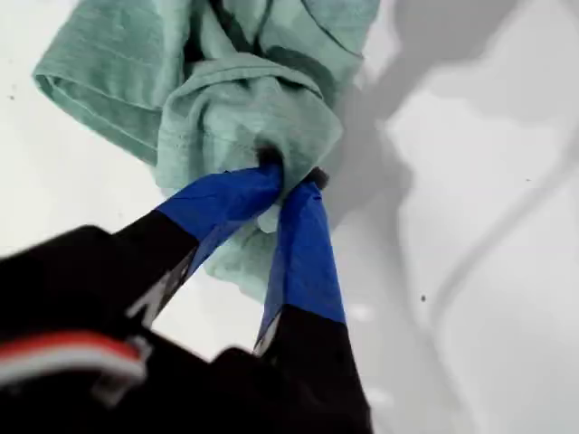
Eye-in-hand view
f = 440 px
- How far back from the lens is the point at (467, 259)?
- approx. 23.6 cm
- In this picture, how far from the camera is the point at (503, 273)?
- approx. 23.1 cm
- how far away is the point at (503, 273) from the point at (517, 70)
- approx. 10.0 cm
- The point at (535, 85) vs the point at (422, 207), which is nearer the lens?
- the point at (535, 85)
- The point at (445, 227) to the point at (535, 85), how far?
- approx. 7.8 cm
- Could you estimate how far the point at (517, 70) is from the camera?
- approx. 20.4 cm
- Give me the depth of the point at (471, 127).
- approx. 21.7 cm
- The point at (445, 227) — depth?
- approx. 23.6 cm
